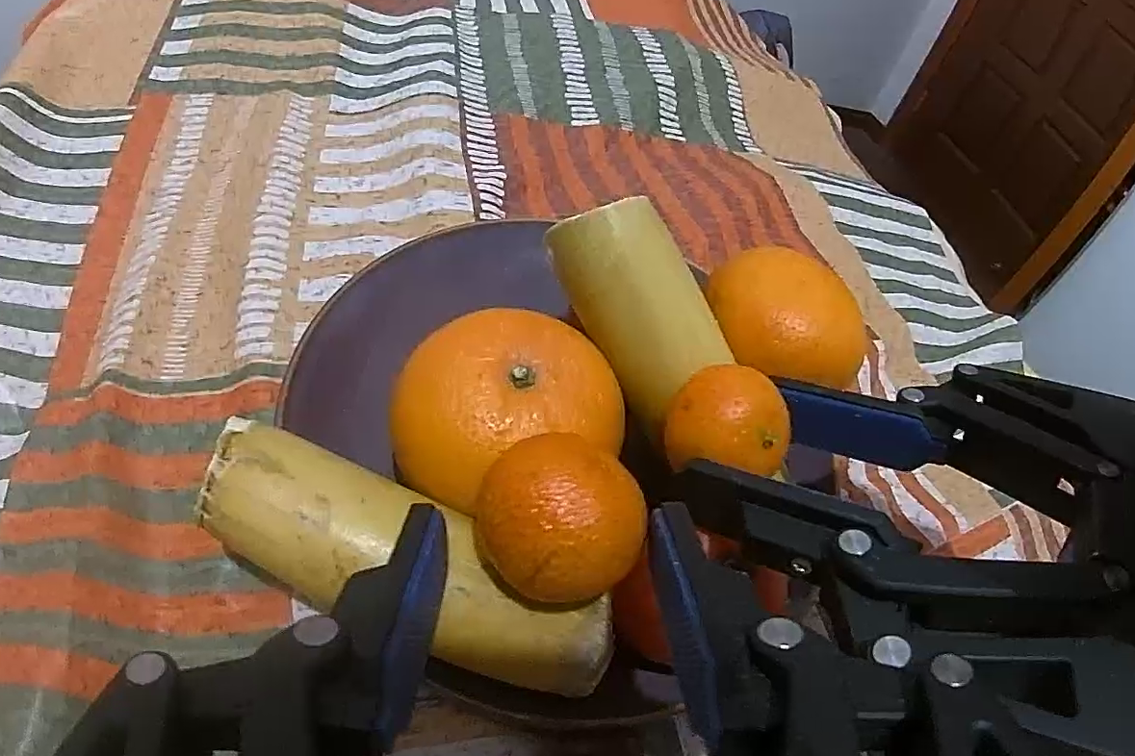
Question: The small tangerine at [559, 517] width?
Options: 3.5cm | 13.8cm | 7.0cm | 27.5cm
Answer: 3.5cm

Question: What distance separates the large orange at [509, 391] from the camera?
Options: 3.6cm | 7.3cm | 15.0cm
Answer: 15.0cm

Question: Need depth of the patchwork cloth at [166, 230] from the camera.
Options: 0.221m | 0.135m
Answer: 0.221m

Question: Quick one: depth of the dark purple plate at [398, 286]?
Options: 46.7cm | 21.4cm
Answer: 21.4cm

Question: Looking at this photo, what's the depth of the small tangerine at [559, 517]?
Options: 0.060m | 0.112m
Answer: 0.112m

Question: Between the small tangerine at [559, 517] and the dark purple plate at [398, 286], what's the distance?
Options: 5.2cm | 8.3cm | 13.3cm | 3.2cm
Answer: 13.3cm

